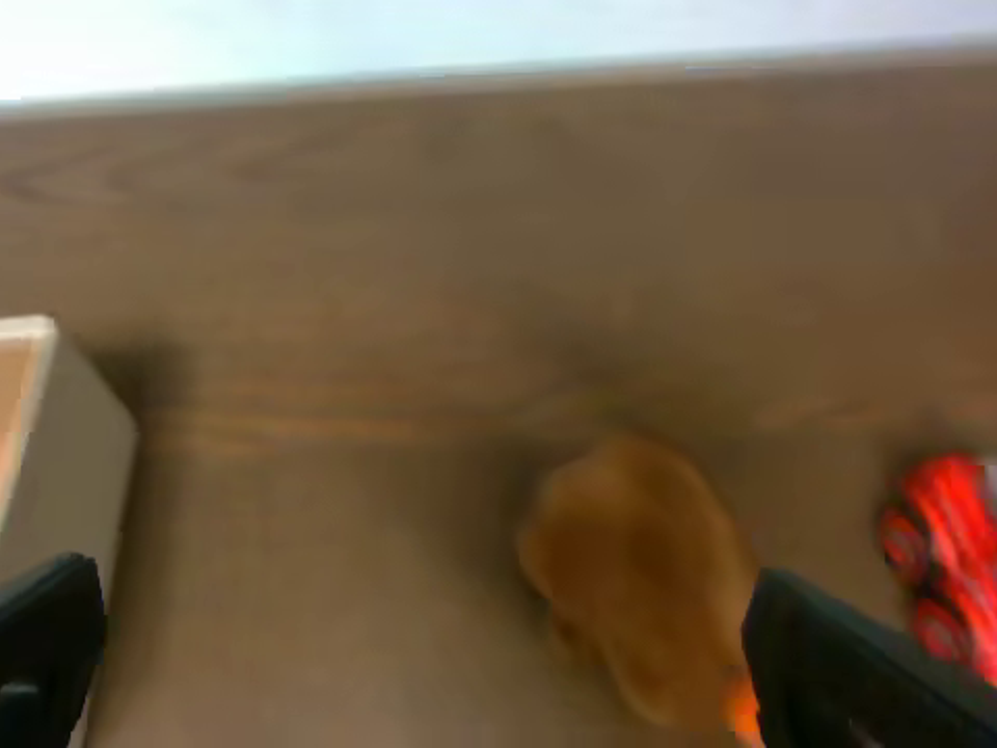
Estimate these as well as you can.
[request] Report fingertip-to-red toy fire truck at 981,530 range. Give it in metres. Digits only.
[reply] 0.303
